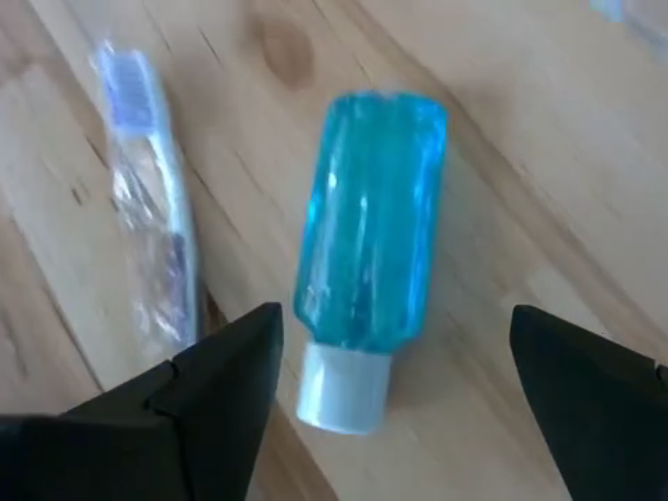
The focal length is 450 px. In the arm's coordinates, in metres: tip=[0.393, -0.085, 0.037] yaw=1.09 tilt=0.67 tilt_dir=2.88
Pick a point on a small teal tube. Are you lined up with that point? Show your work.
Small teal tube: pixel (370, 223)
Where the gripper would land if lowered vertically: (402, 334)
Error right in the picture ~ -0.006 m
Error up in the picture ~ 0.027 m
Picture right, in the arm's axes = (cos(yaw), sin(yaw)) = (cos(1.09), sin(1.09)) = (0.462, 0.887)
Picture up, in the arm's axes = (-sin(yaw), cos(yaw)) = (-0.887, 0.462)
Move = error right * picture right + error up * picture up = -0.006 * (0.462, 0.887) + 0.027 * (-0.887, 0.462) = (-0.027, 0.007) m
Target = tip + move = (0.393, -0.085) + (-0.027, 0.007) = (0.366, -0.078) m
Distance to move = sqrt((-0.027)**2 + 0.007**2) = 0.028 m
Lined up (within 0.02 m)? 0.028 >= 0.02, so no
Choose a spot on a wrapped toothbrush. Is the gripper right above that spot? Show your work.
Wrapped toothbrush: pixel (148, 237)
Where the gripper would land if lowered vertically: (402, 334)
Error right in the picture ~ -0.082 m
Error up in the picture ~ 0.035 m
Picture right, in the arm's axes = (cos(yaw), sin(yaw)) = (cos(1.09), sin(1.09)) = (0.462, 0.887)
Picture up, in the arm's axes = (-sin(yaw), cos(yaw)) = (-0.887, 0.462)
Move = error right * picture right + error up * picture up = -0.082 * (0.462, 0.887) + 0.035 * (-0.887, 0.462) = (-0.069, -0.057) m
Target = tip + move = (0.393, -0.085) + (-0.069, -0.057) = (0.324, -0.142) m
Distance to move = sqrt((-0.069)**2 + (-0.057)**2) = 0.089 m
Lined up (within 0.02 m)? 0.089 >= 0.02, so no
